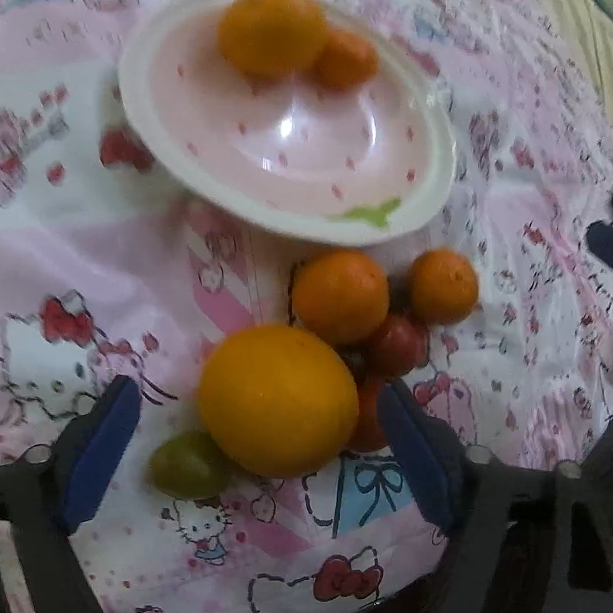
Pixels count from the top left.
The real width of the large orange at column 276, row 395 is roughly 5.7 cm.
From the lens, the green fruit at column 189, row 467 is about 11.8 cm away.
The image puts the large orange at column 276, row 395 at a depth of 11.7 cm.
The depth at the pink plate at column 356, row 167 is 19.2 cm.
